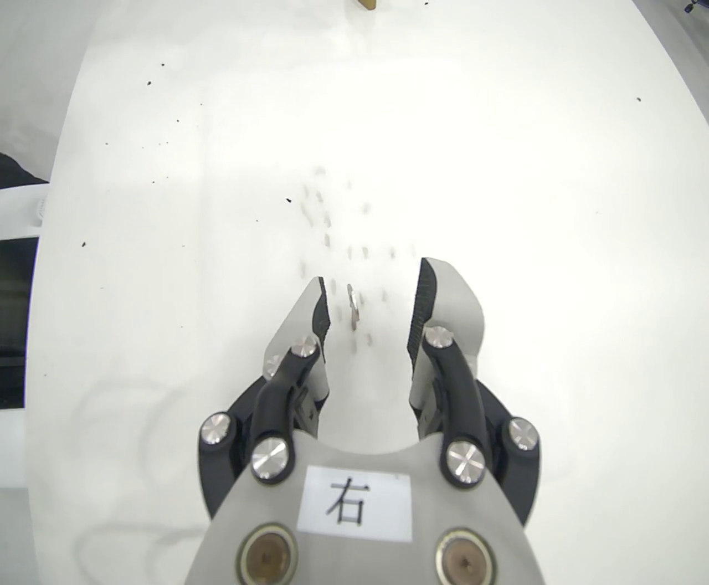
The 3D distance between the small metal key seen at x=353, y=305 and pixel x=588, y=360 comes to 146 millimetres.
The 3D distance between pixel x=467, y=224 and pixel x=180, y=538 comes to 242 millimetres.
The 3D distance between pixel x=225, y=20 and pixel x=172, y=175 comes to 161 millimetres.
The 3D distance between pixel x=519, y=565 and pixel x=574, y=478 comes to 148 millimetres.
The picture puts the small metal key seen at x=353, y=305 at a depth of 156 millimetres.
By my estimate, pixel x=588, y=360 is 156 millimetres from the camera.
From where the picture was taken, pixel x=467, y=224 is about 172 millimetres away.
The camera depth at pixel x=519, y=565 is 42 millimetres.
